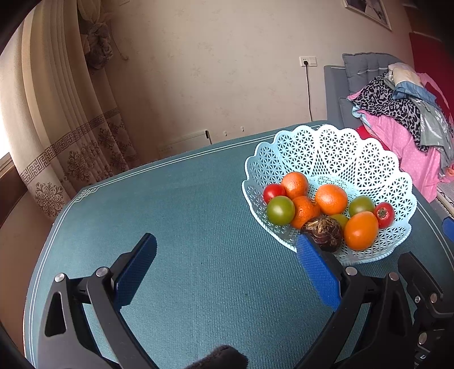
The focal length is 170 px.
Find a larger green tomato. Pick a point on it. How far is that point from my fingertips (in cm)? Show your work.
Where the fingertips would meet: pixel (224, 231), depth ≈ 13.1 cm
Larger green tomato: pixel (281, 208), depth ≈ 15.9 cm
Forward = object depth - fingertip depth = 15.9 - 13.1 = 2.8 cm
Right of the fingertips ≈ 5.4 cm
Down from the fingertips ≈ -1.3 cm
Distance = √(forward² + right² + down²) = √(2.8² + 5.4² + (-1.3)²) = 6.2 cm
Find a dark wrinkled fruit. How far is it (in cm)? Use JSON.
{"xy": [325, 230], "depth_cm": 13.2}
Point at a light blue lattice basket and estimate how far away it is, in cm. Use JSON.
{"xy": [328, 154], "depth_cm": 24.1}
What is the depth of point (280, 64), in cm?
108.3
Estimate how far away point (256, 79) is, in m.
1.135
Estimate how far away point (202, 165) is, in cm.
35.2
